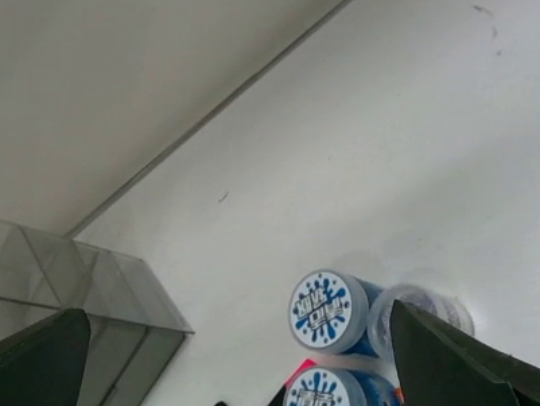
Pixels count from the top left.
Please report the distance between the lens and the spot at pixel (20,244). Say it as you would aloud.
Fifty-eight centimetres
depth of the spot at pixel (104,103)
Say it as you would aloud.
Sixty-eight centimetres
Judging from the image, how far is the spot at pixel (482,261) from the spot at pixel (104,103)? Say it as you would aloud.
Fifty centimetres
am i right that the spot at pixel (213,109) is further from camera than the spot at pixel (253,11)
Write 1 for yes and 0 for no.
1
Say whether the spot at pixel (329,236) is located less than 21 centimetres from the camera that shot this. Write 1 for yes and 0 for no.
0
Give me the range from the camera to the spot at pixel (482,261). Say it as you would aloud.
Forty centimetres
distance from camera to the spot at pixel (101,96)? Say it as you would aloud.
Sixty-seven centimetres
